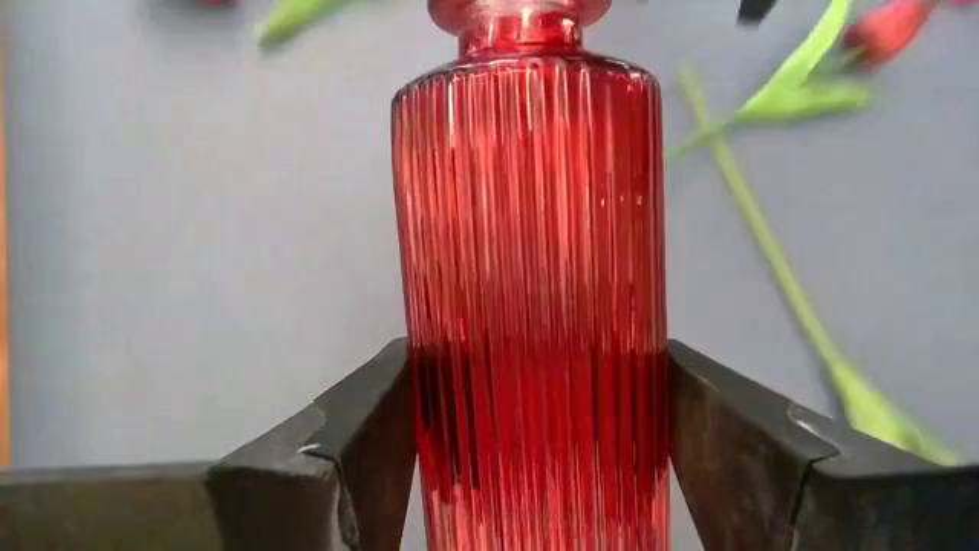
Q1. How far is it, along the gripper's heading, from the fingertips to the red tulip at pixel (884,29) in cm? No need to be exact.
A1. 24 centimetres

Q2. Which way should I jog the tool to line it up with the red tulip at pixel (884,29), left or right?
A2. right

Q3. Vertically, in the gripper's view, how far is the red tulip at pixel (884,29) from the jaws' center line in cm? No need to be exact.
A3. up by 10 centimetres

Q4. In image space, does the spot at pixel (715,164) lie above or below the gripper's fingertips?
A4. above

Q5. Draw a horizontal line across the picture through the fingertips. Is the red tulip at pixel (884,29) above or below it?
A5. above

